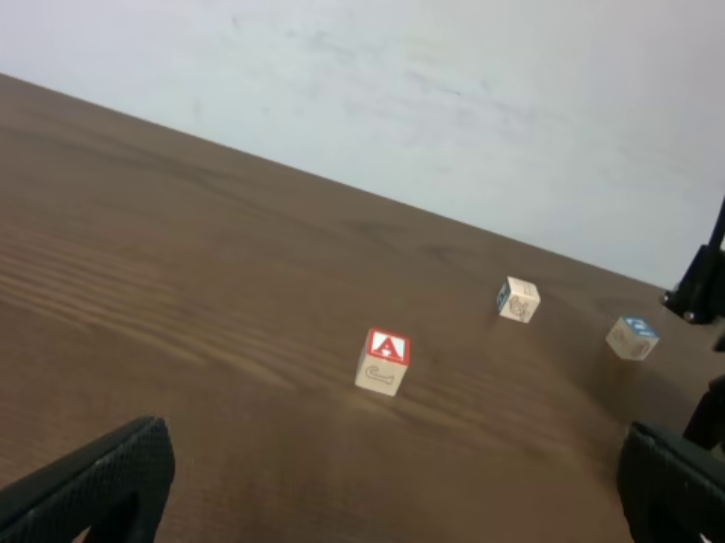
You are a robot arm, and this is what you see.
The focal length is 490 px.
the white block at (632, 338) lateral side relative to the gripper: right
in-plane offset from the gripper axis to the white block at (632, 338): right: 227 mm, then down: 190 mm
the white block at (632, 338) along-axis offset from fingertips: 319 mm
